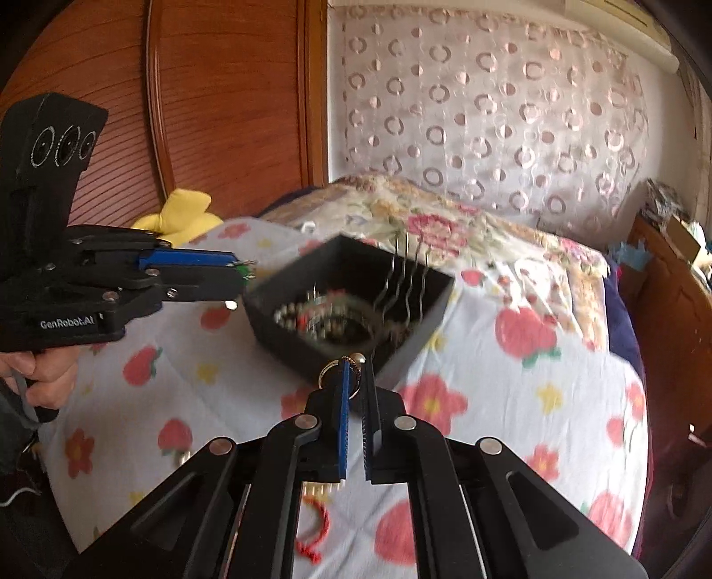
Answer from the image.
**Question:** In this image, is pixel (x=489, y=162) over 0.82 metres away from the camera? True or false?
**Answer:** True

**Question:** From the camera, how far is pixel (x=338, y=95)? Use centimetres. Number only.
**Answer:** 172.5

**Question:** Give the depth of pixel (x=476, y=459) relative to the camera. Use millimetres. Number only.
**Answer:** 64

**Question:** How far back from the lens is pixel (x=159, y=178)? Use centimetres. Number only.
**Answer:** 65.1

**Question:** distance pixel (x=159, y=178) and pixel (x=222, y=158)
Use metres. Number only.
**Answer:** 0.252

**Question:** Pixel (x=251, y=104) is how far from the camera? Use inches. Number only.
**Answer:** 31.4

